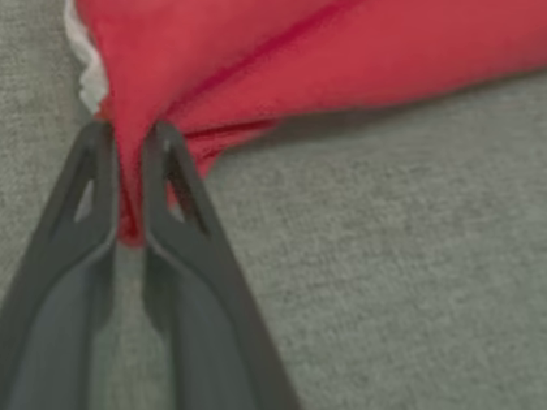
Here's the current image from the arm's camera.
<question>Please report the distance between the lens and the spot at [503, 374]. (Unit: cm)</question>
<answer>Around 12.9 centimeters.</answer>
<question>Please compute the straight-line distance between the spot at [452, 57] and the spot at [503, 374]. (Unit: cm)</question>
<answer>Around 6.2 centimeters.</answer>
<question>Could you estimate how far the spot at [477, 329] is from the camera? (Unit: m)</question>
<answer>Around 0.130 meters.</answer>
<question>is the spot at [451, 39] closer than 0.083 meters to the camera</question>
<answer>No.</answer>
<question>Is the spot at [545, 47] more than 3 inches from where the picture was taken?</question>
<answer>Yes.</answer>
